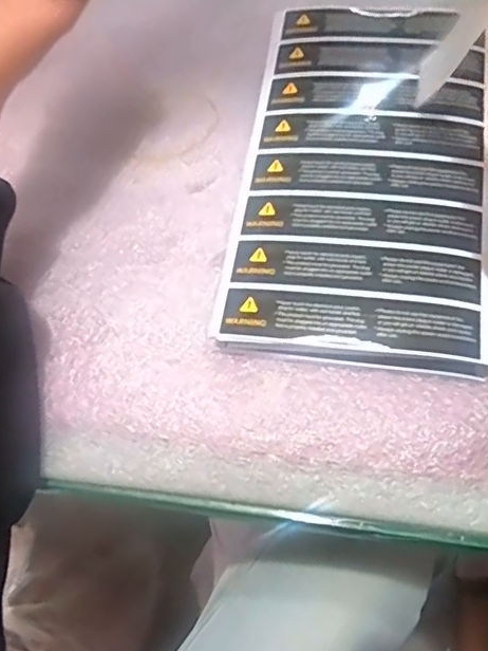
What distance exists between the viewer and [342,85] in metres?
0.341

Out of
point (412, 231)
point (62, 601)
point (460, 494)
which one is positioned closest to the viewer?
point (460, 494)

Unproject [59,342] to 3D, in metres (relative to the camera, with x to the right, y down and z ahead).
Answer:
(-0.092, 0.009, 0.307)

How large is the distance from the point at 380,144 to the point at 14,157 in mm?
218

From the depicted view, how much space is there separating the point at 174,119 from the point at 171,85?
26mm

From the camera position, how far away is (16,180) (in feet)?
1.218

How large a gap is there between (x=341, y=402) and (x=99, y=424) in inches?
4.52

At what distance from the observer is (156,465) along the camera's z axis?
282mm

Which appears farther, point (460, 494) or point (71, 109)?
point (71, 109)

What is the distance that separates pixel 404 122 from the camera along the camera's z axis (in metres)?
0.320

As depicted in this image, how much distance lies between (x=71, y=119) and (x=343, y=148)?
0.559 ft

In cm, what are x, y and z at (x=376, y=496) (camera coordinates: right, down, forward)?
(6.0, 7.7, 26.2)

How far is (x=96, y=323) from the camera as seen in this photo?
0.309 m

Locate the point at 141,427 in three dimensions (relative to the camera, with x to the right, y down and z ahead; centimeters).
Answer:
(-4.8, 4.8, 28.5)

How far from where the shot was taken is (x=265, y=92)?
35.2cm

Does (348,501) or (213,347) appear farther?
(213,347)

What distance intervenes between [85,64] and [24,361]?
0.669 feet

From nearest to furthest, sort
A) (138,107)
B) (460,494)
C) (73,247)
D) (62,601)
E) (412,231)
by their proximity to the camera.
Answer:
(460,494) → (412,231) → (73,247) → (138,107) → (62,601)

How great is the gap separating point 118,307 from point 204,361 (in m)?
0.055

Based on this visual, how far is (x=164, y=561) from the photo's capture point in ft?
2.894

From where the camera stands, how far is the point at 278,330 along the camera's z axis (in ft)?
0.923

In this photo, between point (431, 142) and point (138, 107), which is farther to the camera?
point (138, 107)

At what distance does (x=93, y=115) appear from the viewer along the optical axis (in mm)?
376
